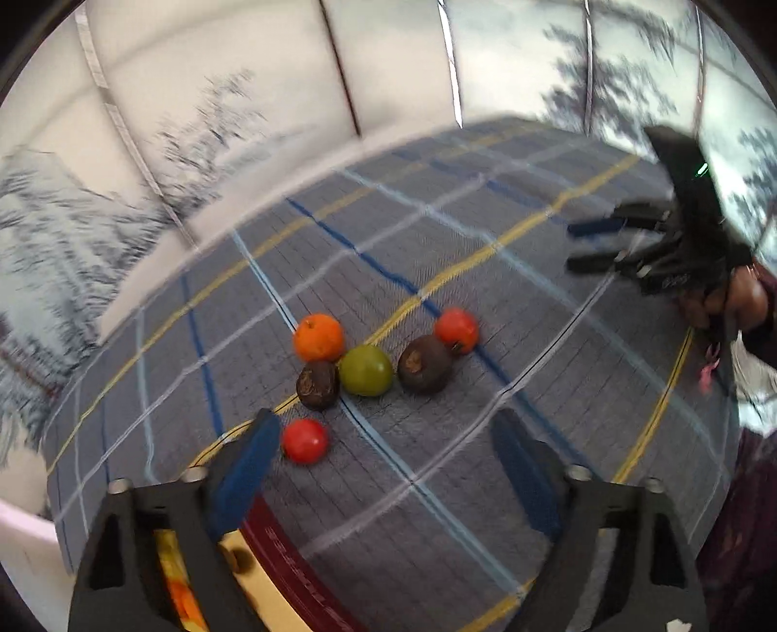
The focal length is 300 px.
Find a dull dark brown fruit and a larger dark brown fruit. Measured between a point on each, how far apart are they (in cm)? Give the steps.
Dull dark brown fruit: at (318, 385), depth ≈ 20.6 cm
Larger dark brown fruit: at (425, 363), depth ≈ 19.5 cm
Gap in the image plane ≈ 7.6 cm
Depth gap = 20.6 - 19.5 = 1.1 cm
Total distance = √(gap in the image plane² + depth gap²) = √(7.6² + 1.1²) = 7.7 cm
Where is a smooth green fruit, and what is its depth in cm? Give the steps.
Position in the image: (365, 370)
Edge pixels: (338, 370), (394, 370)
Apparent size = 394 - 338 = 56 px
Physical size ≈ 3.8 cm
Distance = focal length · physical size / apparent size = 300 · 3.8 / 56 = 20.4 cm
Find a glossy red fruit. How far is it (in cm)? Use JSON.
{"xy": [455, 331], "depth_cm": 20.7}
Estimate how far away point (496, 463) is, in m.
0.172
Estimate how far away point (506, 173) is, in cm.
37.2
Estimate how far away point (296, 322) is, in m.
0.277
